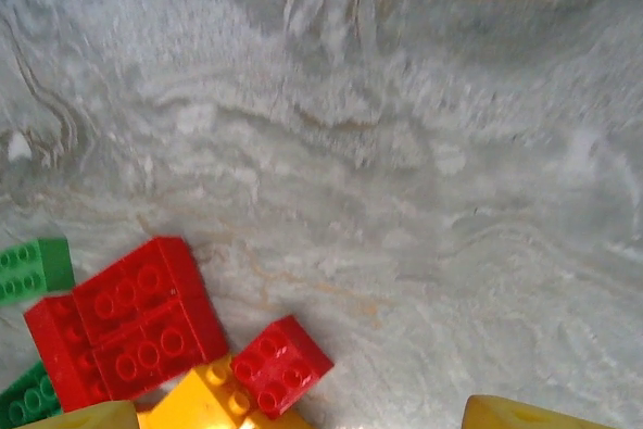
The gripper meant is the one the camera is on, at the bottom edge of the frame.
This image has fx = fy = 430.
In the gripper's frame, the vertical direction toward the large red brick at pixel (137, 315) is down.
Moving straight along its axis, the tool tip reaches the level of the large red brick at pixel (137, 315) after 0.107 meters.
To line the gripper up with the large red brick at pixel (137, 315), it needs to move 0.079 meters to the left.
